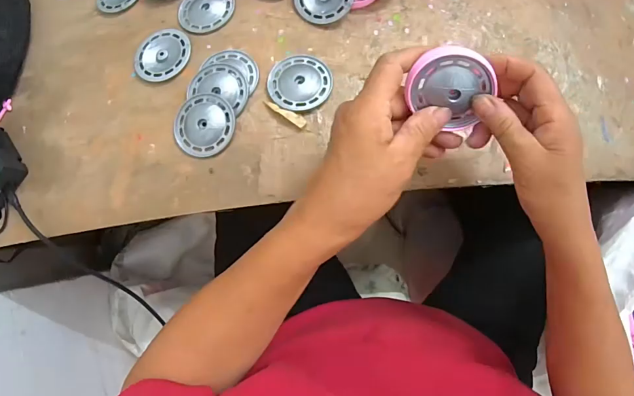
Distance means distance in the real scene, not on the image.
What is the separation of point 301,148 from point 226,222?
0.188 m

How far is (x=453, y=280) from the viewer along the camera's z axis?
57.0cm

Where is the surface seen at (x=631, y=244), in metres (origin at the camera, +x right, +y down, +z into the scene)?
(0.296, 0.031, 0.293)

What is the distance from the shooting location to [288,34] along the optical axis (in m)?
0.365

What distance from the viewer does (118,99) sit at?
360mm

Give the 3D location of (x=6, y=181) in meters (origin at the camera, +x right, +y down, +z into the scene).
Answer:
(-0.322, -0.032, 0.328)

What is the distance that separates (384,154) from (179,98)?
0.721 ft

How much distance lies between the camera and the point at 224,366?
0.267m

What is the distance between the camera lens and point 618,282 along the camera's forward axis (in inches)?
11.41

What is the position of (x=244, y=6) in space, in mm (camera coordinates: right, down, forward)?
(-72, -195, 369)

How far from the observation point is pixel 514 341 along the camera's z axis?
20.34 inches

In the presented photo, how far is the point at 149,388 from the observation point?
0.253m

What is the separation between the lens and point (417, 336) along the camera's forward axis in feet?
1.180

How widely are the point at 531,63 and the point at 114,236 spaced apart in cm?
103.4

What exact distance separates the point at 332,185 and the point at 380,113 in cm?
5.4

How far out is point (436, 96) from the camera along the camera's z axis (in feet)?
0.869
